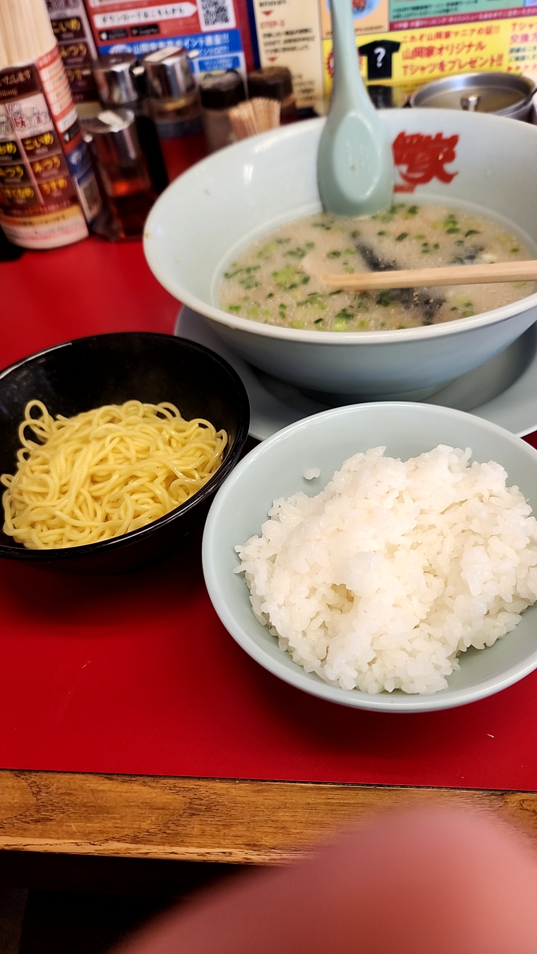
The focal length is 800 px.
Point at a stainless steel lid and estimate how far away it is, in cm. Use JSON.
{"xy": [478, 94], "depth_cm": 64.0}
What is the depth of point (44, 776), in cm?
36.9
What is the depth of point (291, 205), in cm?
57.5
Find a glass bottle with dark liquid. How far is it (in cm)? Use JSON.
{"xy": [122, 170], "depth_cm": 65.7}
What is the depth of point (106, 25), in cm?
65.7
